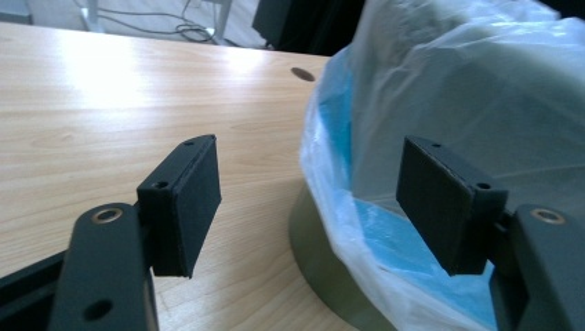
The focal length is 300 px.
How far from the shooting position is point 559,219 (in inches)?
2.68

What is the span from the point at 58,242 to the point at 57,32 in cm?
29.7

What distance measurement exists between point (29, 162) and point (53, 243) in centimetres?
7.6

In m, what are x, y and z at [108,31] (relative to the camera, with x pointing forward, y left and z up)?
(1.623, 1.006, 0.735)

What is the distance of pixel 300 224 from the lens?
24.9 centimetres

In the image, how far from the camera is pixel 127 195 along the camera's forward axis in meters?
0.232

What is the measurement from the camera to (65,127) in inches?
10.07

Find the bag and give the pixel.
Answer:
(471, 90)

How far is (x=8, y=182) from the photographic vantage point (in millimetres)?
204

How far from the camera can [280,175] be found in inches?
12.62

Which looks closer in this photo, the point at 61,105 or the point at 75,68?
the point at 61,105

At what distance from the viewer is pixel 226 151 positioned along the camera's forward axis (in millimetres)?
315

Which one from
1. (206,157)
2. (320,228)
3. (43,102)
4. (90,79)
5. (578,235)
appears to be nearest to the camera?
(578,235)

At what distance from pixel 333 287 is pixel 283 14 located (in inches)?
77.25

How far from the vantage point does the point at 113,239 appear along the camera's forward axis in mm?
64

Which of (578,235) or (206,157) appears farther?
(206,157)

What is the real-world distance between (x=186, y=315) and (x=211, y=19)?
252.0 cm

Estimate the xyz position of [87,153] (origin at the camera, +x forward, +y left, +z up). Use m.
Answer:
(0.245, 0.169, 0.010)
